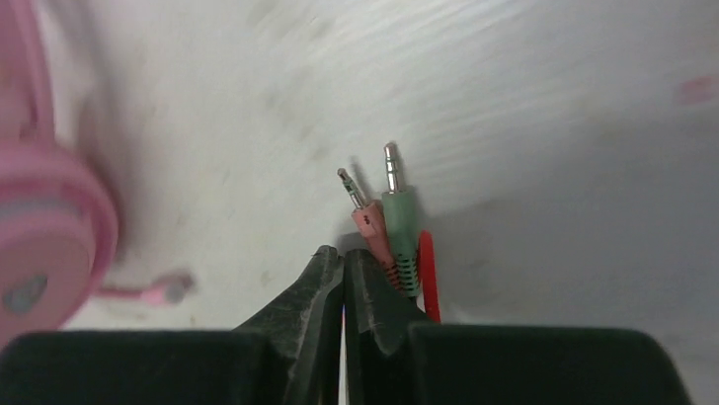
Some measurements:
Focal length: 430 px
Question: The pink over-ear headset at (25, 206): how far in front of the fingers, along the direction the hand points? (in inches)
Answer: 0.3 inches

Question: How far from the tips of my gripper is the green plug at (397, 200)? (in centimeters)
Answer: 3.3 centimeters

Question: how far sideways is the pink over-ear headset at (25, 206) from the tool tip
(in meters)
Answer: left by 0.106 meters

